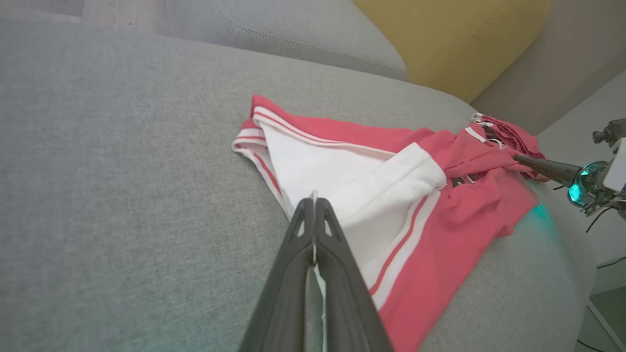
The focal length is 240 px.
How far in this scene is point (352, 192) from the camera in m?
0.150

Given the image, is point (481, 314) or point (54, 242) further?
point (481, 314)

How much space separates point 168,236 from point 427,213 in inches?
7.05

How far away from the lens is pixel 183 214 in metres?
0.130

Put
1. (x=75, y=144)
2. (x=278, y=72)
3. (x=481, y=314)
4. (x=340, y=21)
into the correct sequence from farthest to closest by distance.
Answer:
(x=340, y=21) > (x=278, y=72) > (x=481, y=314) > (x=75, y=144)

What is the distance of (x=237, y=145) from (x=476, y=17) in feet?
2.398

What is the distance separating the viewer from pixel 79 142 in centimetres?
13.0

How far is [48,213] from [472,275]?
0.288 m

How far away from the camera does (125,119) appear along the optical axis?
0.493 ft

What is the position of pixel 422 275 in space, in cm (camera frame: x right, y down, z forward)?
(7.4, 6.0, 15.9)

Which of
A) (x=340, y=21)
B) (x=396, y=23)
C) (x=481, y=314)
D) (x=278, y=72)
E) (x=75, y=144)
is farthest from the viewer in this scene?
(x=396, y=23)

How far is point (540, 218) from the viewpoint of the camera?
34.9 centimetres

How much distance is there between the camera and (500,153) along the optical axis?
0.977ft

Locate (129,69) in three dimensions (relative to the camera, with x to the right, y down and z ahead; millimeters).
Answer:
(-144, -91, 180)

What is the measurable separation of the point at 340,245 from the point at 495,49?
2.758ft

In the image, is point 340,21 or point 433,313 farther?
point 340,21

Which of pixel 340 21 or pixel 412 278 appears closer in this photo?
pixel 412 278

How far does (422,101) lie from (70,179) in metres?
0.451

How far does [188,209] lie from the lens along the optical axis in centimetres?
13.3

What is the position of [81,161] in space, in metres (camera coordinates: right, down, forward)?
(-0.126, -0.014, 0.124)

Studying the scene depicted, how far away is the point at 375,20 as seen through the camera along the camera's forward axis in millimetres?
801

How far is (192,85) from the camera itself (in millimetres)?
195

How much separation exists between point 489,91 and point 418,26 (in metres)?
0.358
